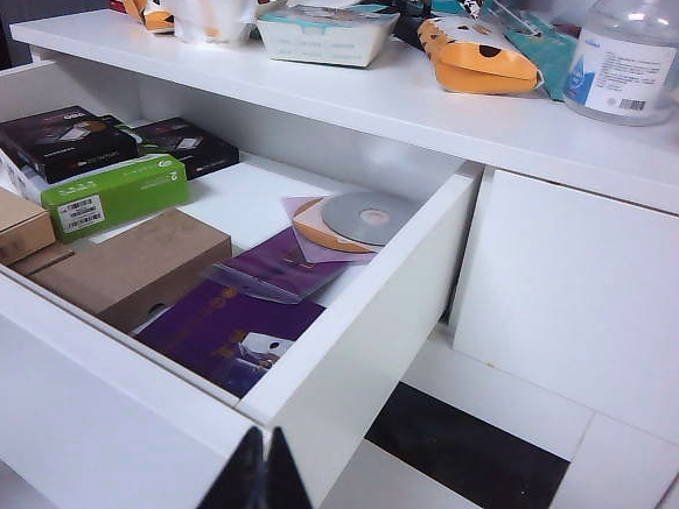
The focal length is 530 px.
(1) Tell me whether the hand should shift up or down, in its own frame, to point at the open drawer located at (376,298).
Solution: down
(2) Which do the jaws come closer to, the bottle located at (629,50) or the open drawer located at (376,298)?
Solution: the open drawer
